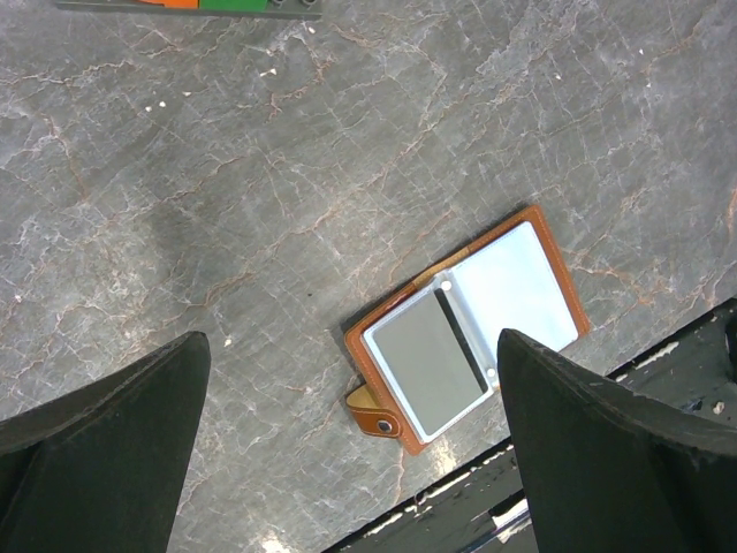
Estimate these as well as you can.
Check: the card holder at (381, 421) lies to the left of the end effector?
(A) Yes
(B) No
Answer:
(B) No
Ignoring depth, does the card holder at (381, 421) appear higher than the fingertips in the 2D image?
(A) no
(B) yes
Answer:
(A) no
